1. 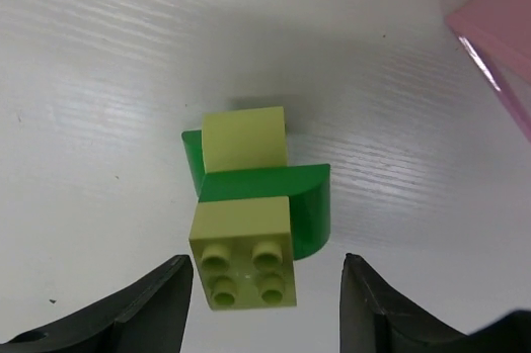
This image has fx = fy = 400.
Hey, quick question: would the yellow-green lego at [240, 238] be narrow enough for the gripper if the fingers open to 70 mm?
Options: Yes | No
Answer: Yes
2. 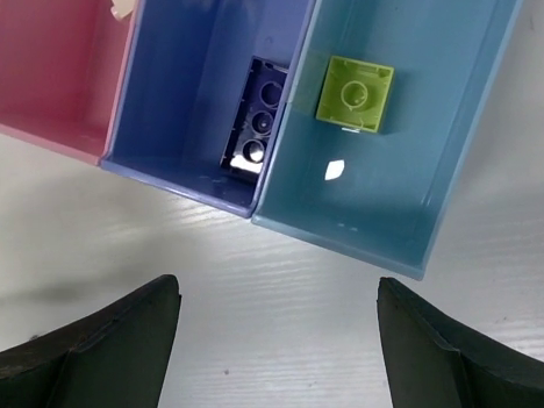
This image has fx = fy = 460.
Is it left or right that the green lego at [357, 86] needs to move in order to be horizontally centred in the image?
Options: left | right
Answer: left
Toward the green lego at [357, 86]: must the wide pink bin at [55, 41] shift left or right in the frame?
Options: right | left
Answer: right
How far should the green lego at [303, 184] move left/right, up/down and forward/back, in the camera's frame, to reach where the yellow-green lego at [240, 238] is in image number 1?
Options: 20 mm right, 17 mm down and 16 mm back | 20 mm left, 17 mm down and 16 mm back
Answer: 20 mm left, 17 mm down and 16 mm back
